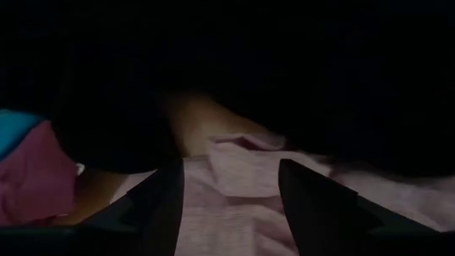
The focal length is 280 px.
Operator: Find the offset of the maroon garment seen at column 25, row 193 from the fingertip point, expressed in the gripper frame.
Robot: Travel 0.163 metres left, 0.083 metres down and 0.101 metres forward.
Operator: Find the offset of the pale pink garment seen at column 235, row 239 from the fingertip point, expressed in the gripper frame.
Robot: Travel 0.009 metres right, 0.078 metres down and 0.044 metres forward.
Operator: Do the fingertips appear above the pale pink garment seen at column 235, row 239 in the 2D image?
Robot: Yes.
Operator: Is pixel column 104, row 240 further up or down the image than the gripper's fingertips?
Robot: In the image, pixel column 104, row 240 appears further down.
